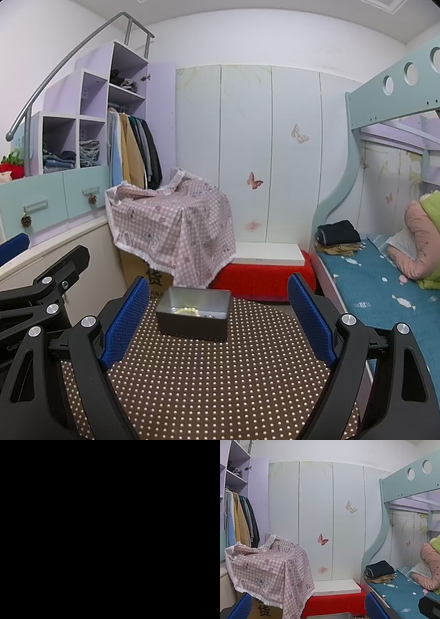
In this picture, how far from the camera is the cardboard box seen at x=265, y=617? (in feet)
2.8
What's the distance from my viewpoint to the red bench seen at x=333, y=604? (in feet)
4.3
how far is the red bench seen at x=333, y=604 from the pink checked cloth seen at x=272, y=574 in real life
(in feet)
2.7
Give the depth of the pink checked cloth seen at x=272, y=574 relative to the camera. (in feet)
2.7
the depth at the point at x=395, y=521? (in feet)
5.9
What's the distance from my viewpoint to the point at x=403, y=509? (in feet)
5.9
